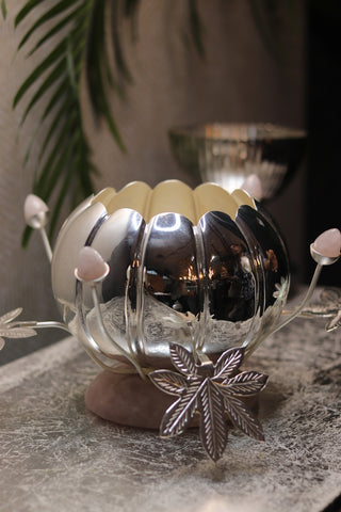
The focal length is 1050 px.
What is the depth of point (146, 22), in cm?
107.7
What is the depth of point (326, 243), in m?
0.678
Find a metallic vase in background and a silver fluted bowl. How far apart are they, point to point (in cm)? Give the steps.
Metallic vase in background: at (239, 154), depth ≈ 103.3 cm
Silver fluted bowl: at (172, 270), depth ≈ 67.7 cm
Offset across the image ≈ 12.8 cm
Depth offset = 103.3 - 67.7 = 35.6 cm
Straight-line distance = √(offset across the image² + depth offset²) = √(12.8² + 35.6²) = 37.8 cm
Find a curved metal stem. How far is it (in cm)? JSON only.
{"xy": [109, 335], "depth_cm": 68.7}
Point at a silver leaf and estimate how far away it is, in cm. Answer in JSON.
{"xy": [212, 420], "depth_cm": 64.0}
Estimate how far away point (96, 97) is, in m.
0.991
